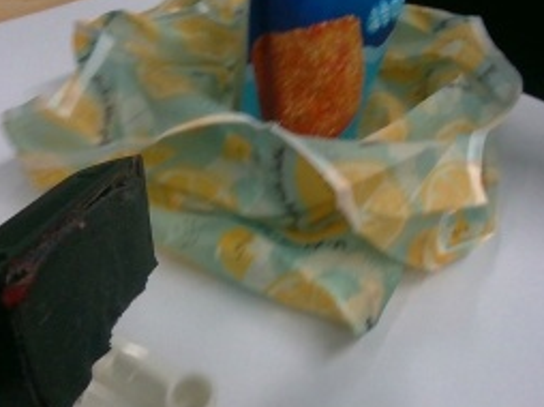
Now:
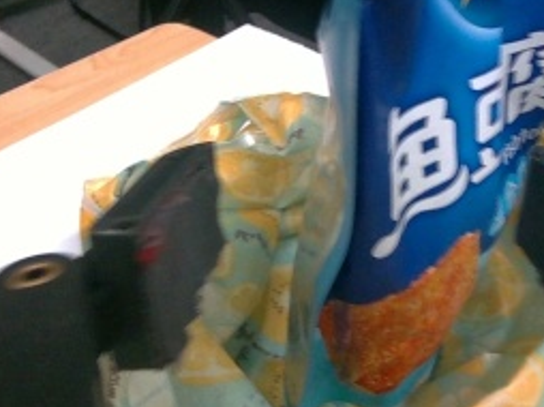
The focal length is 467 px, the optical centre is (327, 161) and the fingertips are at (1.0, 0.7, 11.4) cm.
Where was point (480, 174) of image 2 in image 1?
out of view
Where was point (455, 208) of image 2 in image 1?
out of view
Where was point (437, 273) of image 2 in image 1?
[328, 33]
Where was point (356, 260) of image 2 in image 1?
out of view
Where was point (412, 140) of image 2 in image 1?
out of view
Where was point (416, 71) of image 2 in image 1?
out of view
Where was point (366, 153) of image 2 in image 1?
out of view
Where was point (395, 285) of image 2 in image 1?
[298, 20]
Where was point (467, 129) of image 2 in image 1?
out of view
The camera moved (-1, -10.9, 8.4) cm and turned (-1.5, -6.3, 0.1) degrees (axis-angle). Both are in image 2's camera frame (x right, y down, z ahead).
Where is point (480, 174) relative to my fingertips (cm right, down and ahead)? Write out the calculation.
In image 1: out of view, so can't triangulate
Depth ≈ 15.0 cm
Right of the camera = (x − centre x) × depth ÷ focal length = (480 − 327) × 15.0 ÷ 467 = 4.9 cm
Down from the camera = (y − centre y) × depth ÷ focal length = (174 − 161) × 15.0 ÷ 467 = 0.4 cm
Offset = (right, down, depth) − fingertips = (4.9, 0.4, 15.0) − (1.0, 0.7, 11.4) = (3.9, -0.3, 3.6) cm
Would the fingertips close on that exact spot? no
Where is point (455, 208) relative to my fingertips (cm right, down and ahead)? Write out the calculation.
In image 1: out of view, so can't triangulate
Depth ≈ 14.6 cm
Right of the camera = (x − centre x) × depth ÷ focal length = (455 − 327) × 14.6 ÷ 467 = 4.0 cm
Down from the camera = (y − centre y) × depth ÷ focal length = (208 − 161) × 14.6 ÷ 467 = 1.5 cm
Offset = (right, down, depth) − fingertips = (4.0, 1.5, 14.6) − (1.0, 0.7, 11.4) = (3.0, 0.8, 3.2) cm
Would the fingertips close on that exact spot? no
